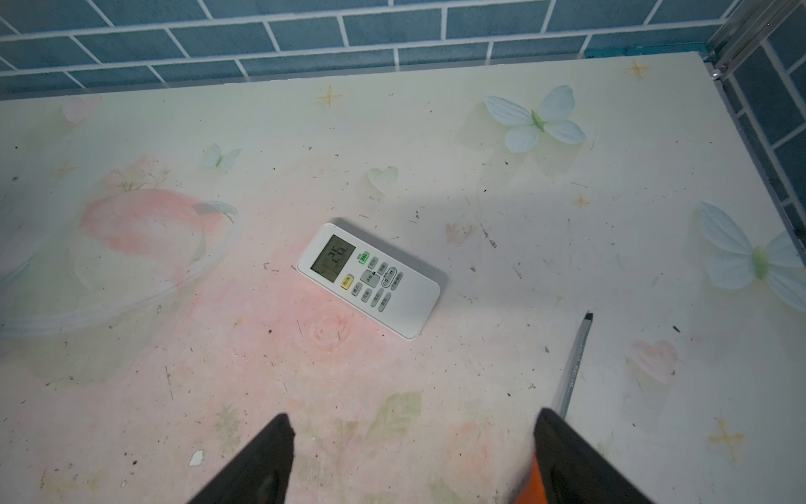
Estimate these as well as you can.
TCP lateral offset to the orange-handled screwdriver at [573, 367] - Right by 14.1 centimeters
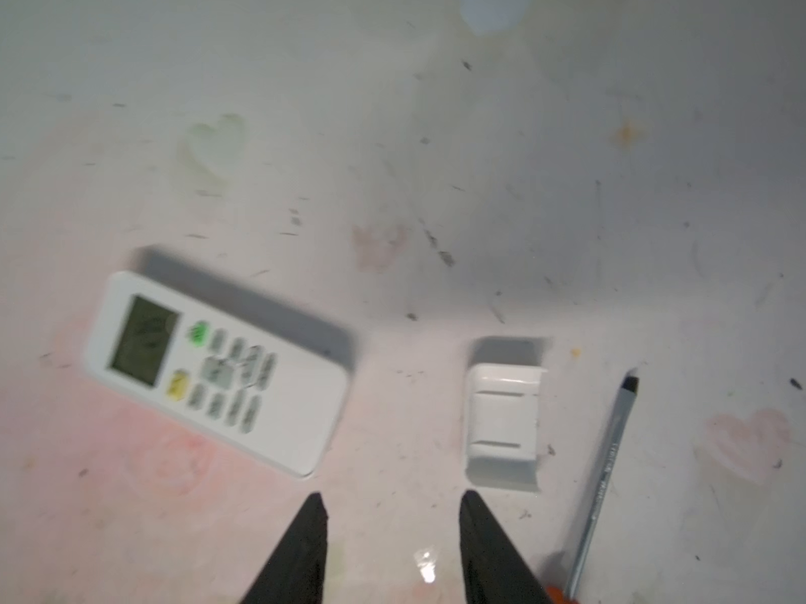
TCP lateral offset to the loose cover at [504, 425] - Right by 5.9 centimeters
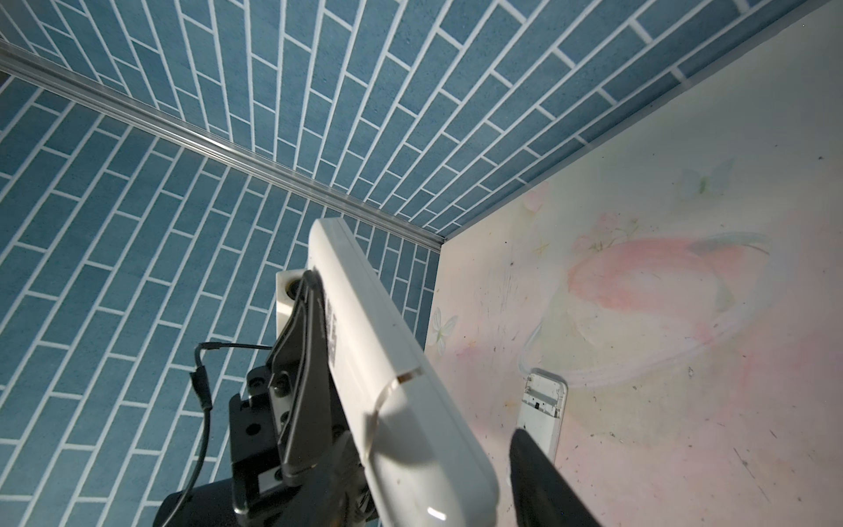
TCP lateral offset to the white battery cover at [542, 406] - Right by 13.8 centimeters
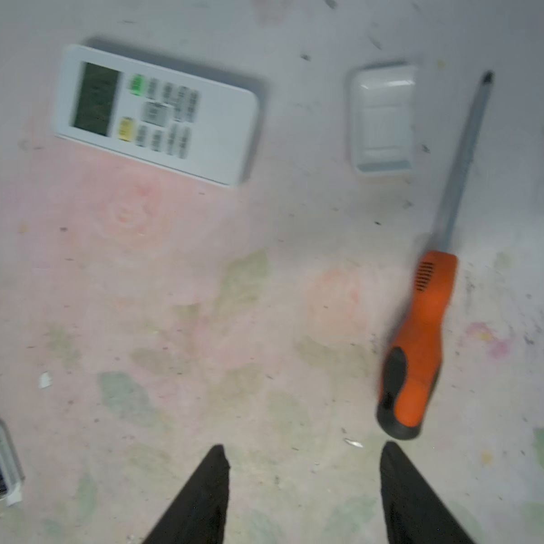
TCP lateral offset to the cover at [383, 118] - Right by 5.3 centimeters
